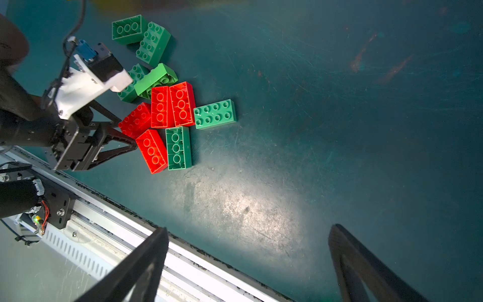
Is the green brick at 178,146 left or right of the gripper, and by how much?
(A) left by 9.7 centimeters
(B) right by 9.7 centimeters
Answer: A
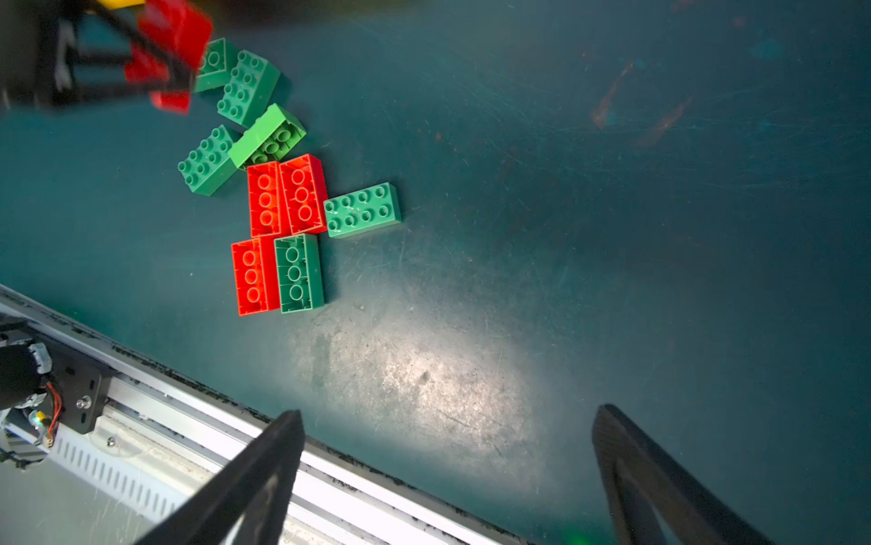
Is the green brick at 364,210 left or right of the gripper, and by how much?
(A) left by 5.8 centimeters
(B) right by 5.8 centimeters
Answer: A
